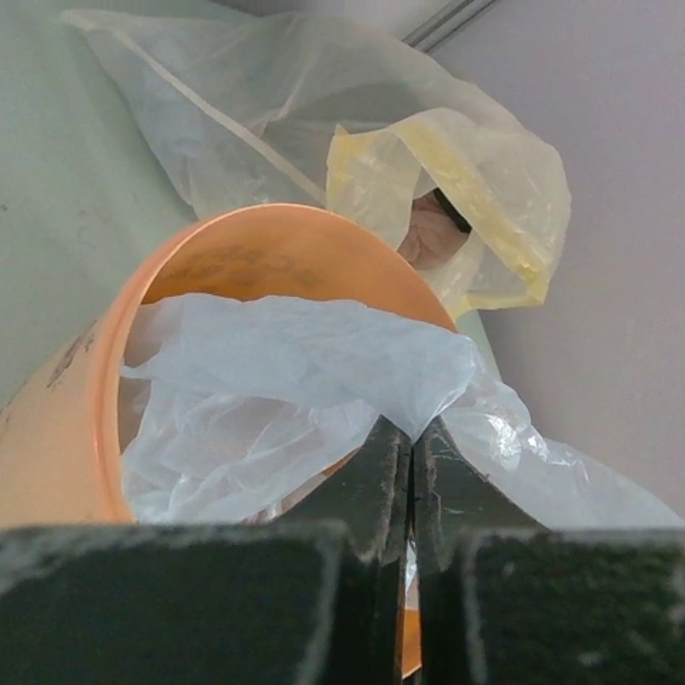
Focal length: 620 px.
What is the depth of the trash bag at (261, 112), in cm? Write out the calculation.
True span ≈ 44.5 cm
Edge pixels: (92, 47), (564, 230)
Apparent span = √((564 − 92)² + (230 − 47)²) = 506 px
Distance from the camera = focal length × true span ÷ apparent span = 620 × 44.5 ÷ 506 = 54.5 cm
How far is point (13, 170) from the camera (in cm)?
45.1
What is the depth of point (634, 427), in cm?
81.0
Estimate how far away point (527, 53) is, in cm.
82.9
